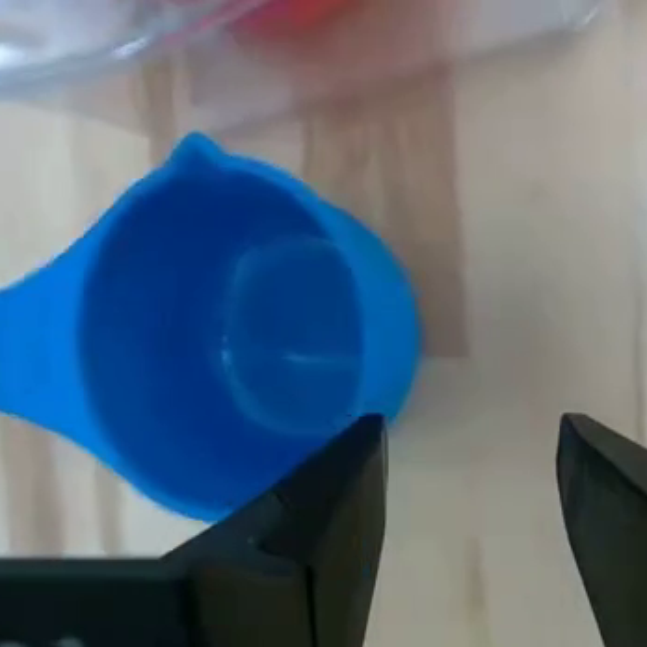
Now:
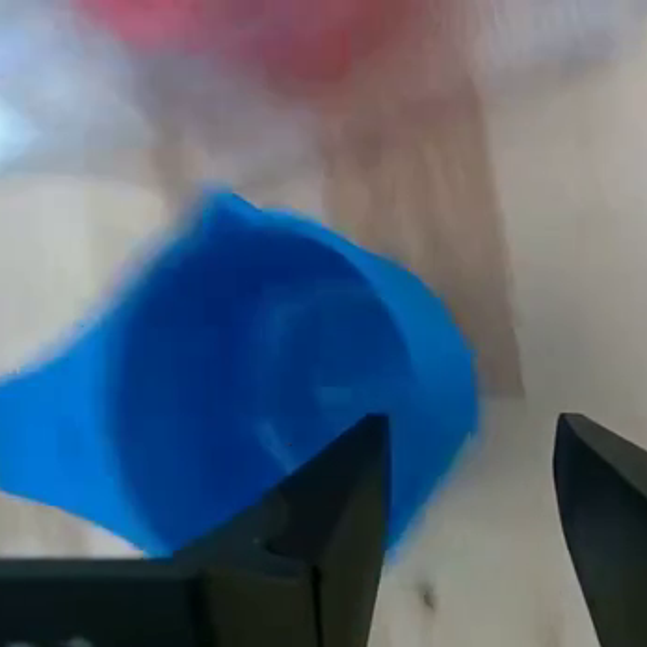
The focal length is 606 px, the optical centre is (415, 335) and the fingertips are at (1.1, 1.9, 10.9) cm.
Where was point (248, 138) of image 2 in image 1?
[231, 91]
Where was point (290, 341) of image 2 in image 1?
[255, 283]
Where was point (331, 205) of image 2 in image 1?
[303, 161]
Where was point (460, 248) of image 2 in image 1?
[418, 211]
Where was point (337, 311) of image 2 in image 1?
[299, 264]
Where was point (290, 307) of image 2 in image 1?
[257, 256]
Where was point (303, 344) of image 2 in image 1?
[267, 288]
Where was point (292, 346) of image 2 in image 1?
[256, 289]
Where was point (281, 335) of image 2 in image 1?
[247, 277]
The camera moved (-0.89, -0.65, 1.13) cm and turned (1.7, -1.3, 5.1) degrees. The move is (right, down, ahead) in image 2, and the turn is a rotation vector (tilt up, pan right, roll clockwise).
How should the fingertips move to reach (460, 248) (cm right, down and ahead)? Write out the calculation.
Match in image 1: (418, 211)
Lens distortion: small
With the camera's turn undone = (418, 211) rotated by (-1.7, 1.3, -5.1) degrees = (422, 229)
Disparity in x = 422 - 460 = -38 px
Pixels from centre = 422 - 415 = 7 px
Depth = (focal length · move right - pixels from centre · move ahead) / disparity = (606 · (-0.89) - 7 · 1.13) / (-38) = (-539.34 - 7.91) / (-38) = -547.25 / (-38) = 14.4 cm
Right of the camera = (x - centre x) · depth / focal length = (460 - 415) · 14.4 / 606 = 1.1 cm
Down from the camera = (y - centre y) · depth / focal length = (248 - 335) · 14.4 / 606 = -2.1 cm
From the fingertips = (right, down, depth) - fingertips = (1.1, -2.1, 14.4) - (1.1, 1.9, 10.9) = (0.0, -4.0, 3.5) cm
Between the fingers? no
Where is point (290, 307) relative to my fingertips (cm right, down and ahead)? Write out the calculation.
Match in image 1: (257, 256)
Lens distortion: small
With the camera's turn undone = (257, 256) rotated by (-1.7, 1.3, -5.1) degrees = (267, 288)
Disparity in x = 267 - 290 = -23 px
Pixels from centre = 267 - 415 = -148 px
Depth = (focal length · move right - pixels from centre · move ahead) / disparity = (606 · (-0.89) - (-148) · 1.13) / (-23) = (-539.34 - (-167.24)) / (-23) = -372.1 / (-23) = 16.2 cm
Right of the camera = (x - centre x) · depth / focal length = (290 - 415) · 16.2 / 606 = -3.3 cm
Down from the camera = (y - centre y) · depth / focal length = (307 - 335) · 16.2 / 606 = -0.7 cm
From the fingertips = (right, down, depth) - fingertips = (-3.3, -0.7, 16.2) - (1.1, 1.9, 10.9) = (-4.4, -2.6, 5.3) cm
Between the fingers? no
